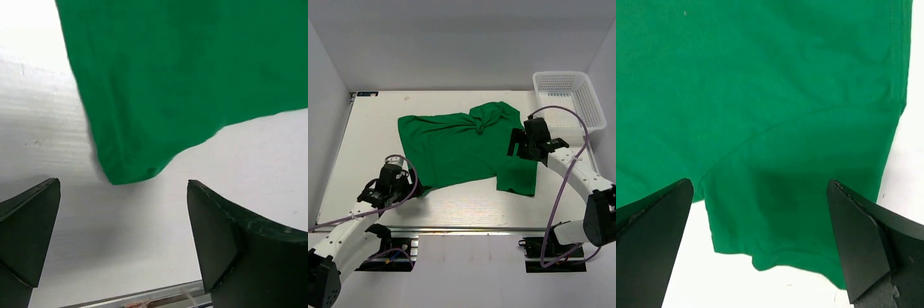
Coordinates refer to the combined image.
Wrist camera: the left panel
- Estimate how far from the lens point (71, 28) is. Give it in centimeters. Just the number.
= 14
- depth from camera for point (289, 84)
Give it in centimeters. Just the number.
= 23
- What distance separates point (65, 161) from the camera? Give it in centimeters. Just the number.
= 16
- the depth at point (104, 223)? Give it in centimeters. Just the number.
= 19
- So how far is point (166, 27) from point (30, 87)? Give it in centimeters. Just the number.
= 9
